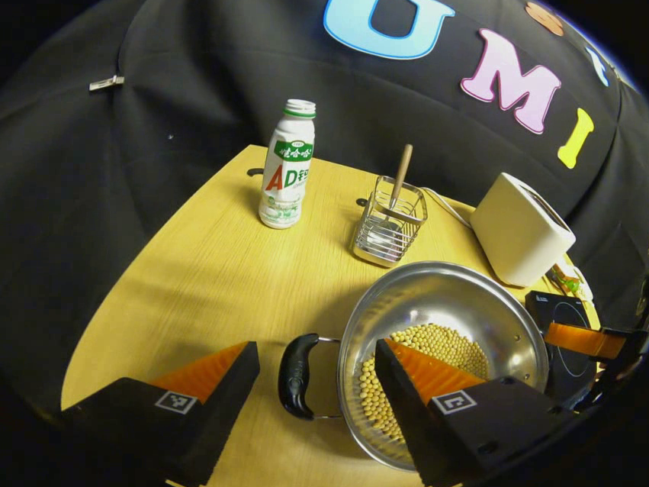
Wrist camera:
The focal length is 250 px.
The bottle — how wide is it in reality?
0.054 meters

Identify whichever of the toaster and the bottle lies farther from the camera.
The toaster

